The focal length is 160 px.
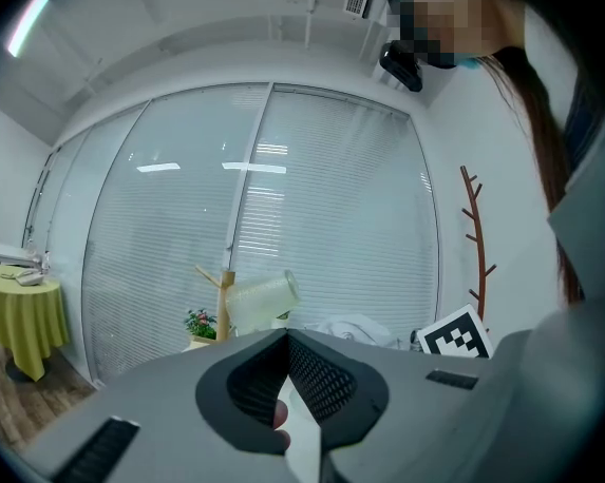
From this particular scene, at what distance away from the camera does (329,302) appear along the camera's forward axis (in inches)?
25.42

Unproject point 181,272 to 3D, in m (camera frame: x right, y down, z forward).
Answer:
(-0.531, 0.135, 0.580)

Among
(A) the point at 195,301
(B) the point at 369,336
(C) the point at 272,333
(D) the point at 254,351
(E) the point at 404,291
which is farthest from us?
(E) the point at 404,291

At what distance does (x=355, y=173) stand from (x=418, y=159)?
536mm

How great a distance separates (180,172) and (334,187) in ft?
2.634

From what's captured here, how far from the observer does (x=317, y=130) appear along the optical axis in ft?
2.669

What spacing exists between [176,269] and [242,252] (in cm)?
31.7

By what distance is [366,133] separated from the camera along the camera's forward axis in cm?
85.6

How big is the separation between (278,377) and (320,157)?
0.874m

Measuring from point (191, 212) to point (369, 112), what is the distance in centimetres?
128.6

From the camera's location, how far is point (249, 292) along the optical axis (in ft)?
0.667

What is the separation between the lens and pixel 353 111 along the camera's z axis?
2.931 feet

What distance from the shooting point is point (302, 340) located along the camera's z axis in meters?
0.084

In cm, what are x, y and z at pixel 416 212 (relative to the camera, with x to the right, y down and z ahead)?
(63.0, -16.2, 78.2)

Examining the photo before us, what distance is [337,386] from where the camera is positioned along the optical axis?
0.053m

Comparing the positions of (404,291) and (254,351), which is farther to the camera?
(404,291)

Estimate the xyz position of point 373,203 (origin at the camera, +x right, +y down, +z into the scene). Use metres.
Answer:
(0.353, -0.192, 0.756)

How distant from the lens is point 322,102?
87.9cm

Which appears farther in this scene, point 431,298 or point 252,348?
point 431,298

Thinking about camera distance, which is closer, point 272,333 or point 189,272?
point 272,333

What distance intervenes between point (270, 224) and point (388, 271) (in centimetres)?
58.1

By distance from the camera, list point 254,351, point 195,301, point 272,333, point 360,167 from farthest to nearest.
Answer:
point 360,167
point 195,301
point 272,333
point 254,351

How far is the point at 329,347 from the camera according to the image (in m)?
0.075
